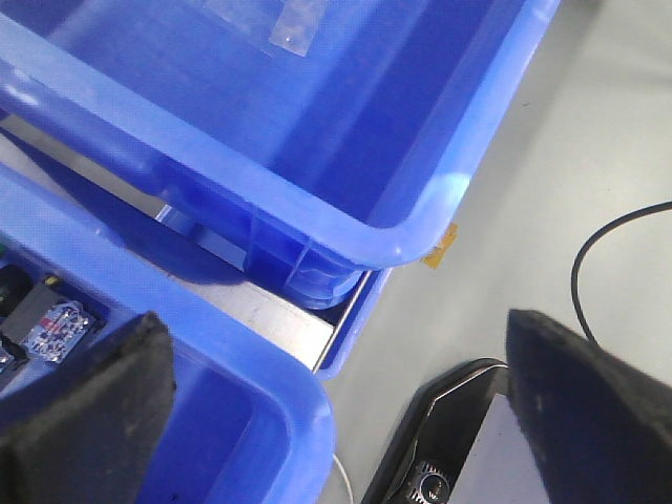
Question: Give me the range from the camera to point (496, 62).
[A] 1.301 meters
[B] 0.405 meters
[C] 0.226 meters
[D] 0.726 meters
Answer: [C]

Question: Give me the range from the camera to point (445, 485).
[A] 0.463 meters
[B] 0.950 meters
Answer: [B]

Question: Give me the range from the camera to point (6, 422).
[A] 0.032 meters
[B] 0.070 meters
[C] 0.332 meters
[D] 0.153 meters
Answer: [B]

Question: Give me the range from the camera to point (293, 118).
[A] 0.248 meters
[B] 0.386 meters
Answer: [B]

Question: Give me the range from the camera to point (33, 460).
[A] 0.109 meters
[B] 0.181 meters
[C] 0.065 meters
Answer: [C]

